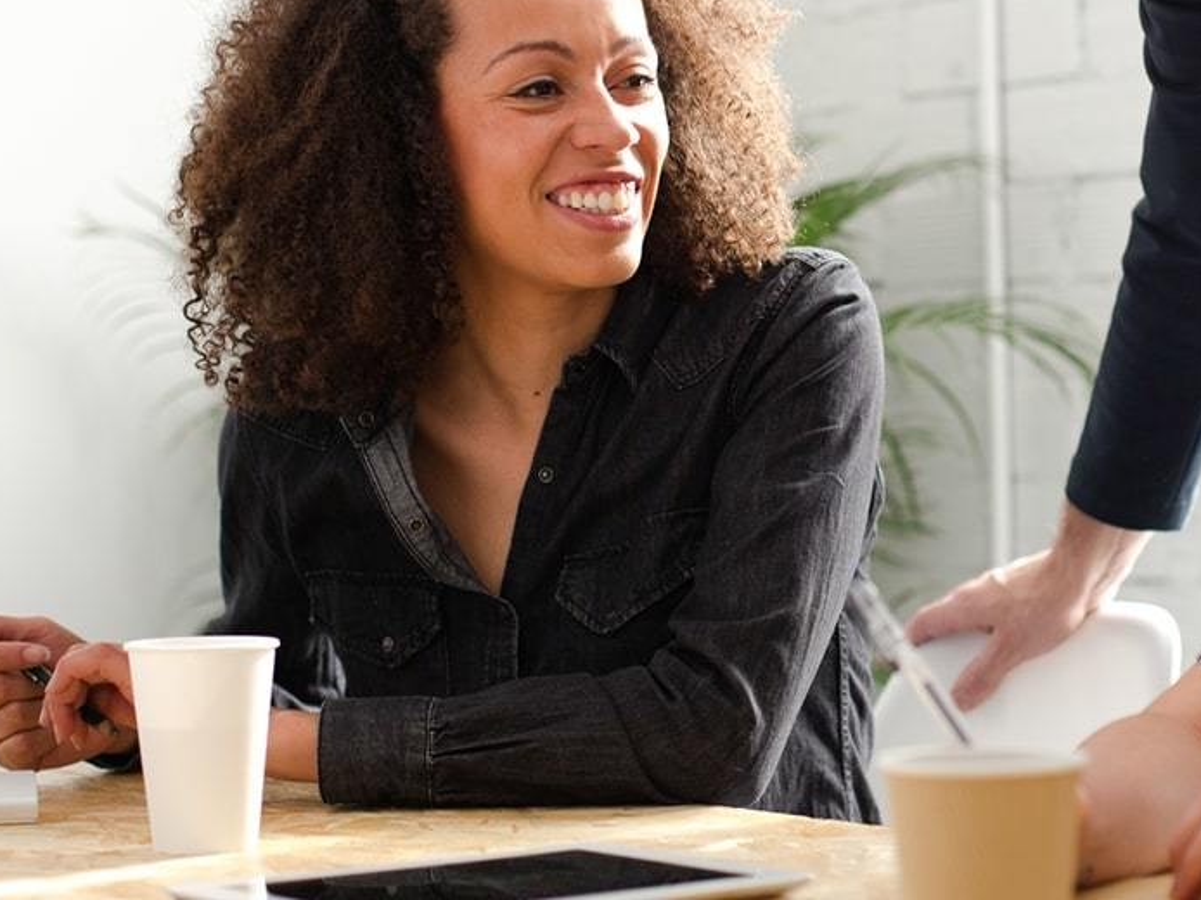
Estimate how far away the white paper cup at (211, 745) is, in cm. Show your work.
Edges: (201, 636), (201, 855)
True span across the line of sight ≈ 11.3 cm
Span in the image = 855 - 636 = 219 px
Focal length ≈ 2550 px
Distance from the camera = focal length × true span / span in the image = 2550 × 11.3 / 219 = 131.6 cm
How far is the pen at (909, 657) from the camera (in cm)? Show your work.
Edges: (854, 582), (969, 749)
True span across the line of sight ≈ 8.1 cm
Span in the image = √((969 - 854)² + (749 - 582)²) = 203 px
Distance from the camera = focal length × true span / span in the image = 2550 × 8.1 / 203 = 101.7 cm
